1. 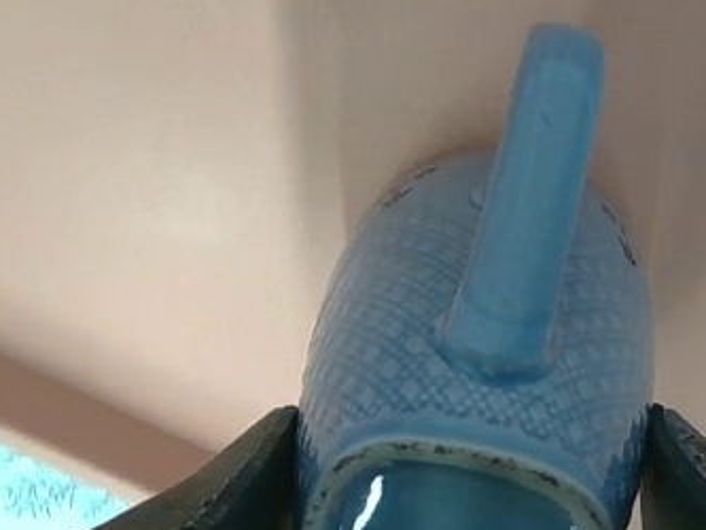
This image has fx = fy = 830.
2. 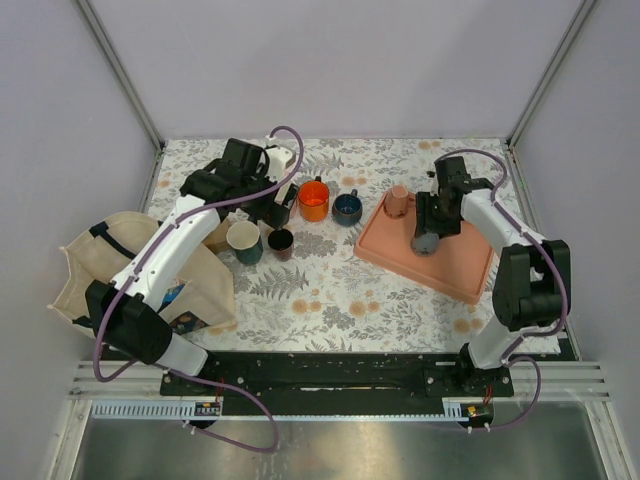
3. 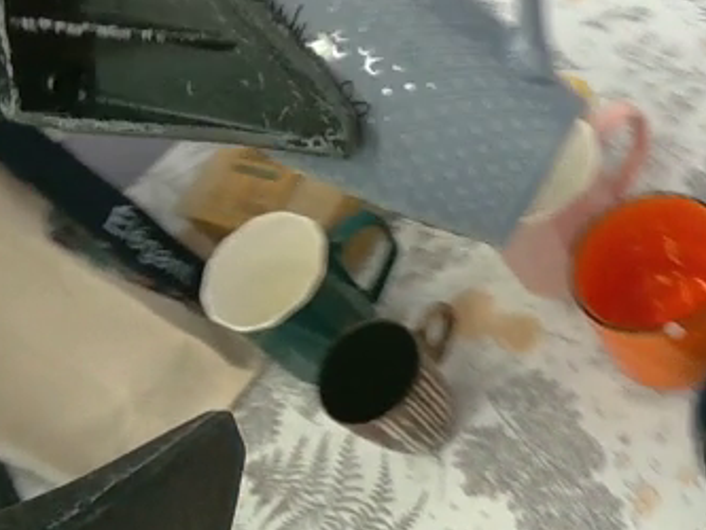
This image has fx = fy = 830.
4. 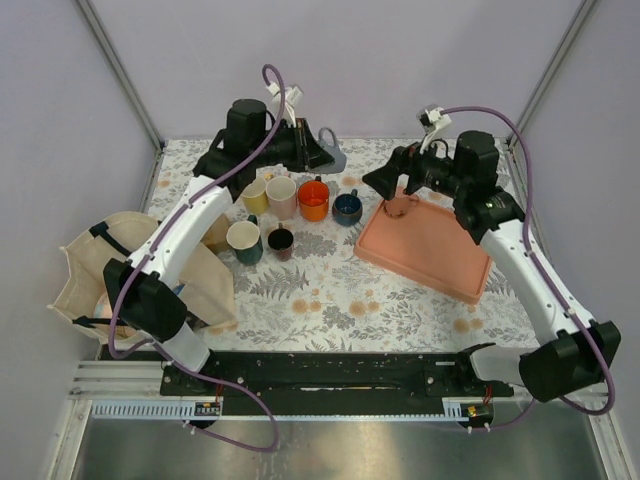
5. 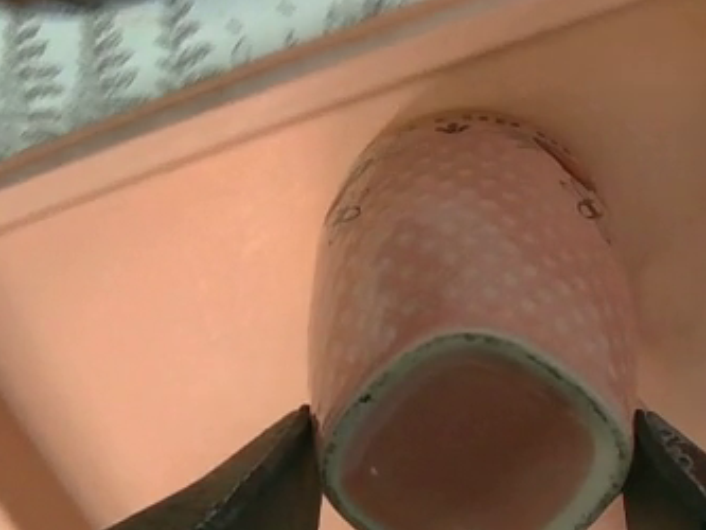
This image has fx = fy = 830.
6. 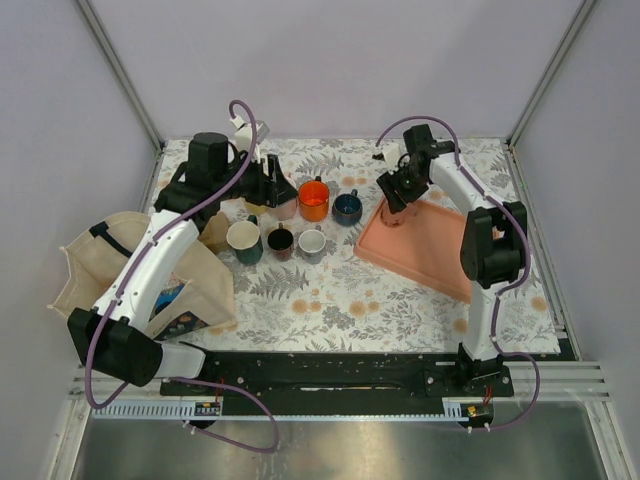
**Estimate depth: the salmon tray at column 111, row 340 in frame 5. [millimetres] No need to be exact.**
228

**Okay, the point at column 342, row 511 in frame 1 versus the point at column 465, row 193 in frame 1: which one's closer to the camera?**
point at column 342, row 511 in frame 1

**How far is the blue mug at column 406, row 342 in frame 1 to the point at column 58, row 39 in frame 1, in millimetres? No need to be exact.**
122

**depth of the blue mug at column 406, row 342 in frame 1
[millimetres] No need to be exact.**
122

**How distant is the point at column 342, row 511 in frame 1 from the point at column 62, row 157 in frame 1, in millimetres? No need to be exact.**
132

